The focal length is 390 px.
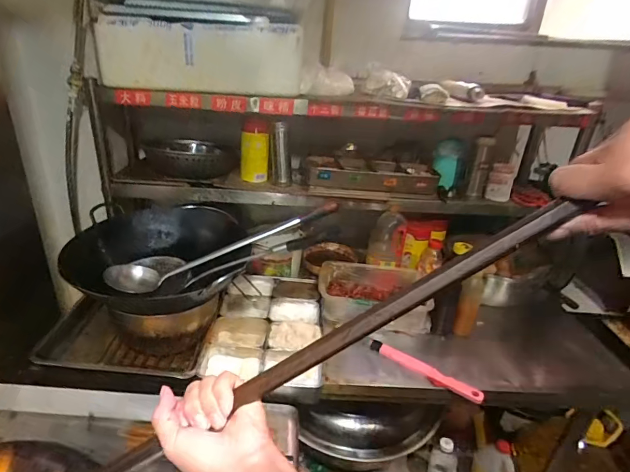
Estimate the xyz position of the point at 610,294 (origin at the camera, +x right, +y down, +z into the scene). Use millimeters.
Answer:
(1057, 210, 1506)

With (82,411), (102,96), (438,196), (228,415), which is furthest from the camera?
(438,196)

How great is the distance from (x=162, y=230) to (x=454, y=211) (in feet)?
3.126

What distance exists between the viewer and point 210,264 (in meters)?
0.976

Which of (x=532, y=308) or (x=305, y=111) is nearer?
(x=305, y=111)

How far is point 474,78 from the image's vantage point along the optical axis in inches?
67.81

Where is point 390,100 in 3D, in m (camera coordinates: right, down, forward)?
(0.230, -0.417, 1.230)

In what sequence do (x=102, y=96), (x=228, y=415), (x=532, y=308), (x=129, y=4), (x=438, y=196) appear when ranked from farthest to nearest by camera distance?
(x=532, y=308)
(x=438, y=196)
(x=102, y=96)
(x=129, y=4)
(x=228, y=415)

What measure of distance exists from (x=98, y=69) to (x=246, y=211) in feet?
1.992

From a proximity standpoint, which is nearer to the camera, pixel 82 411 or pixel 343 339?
pixel 343 339

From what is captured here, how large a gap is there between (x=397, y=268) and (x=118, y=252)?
0.847 metres

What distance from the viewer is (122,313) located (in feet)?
2.600

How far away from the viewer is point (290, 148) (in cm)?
146.0

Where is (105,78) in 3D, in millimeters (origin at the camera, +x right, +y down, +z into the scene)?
(-592, -444, 1069)

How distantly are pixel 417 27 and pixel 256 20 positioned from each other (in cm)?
108.3

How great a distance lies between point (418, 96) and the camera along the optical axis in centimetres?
127.0

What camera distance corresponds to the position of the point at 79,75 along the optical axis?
42.46 inches

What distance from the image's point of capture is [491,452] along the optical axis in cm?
130.2

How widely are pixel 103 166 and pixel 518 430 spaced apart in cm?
183.6

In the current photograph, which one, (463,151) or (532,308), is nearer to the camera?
(463,151)

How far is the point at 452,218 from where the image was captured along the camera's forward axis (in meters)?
1.404

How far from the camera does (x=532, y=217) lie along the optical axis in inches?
14.18

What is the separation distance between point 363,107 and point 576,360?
98.3 cm
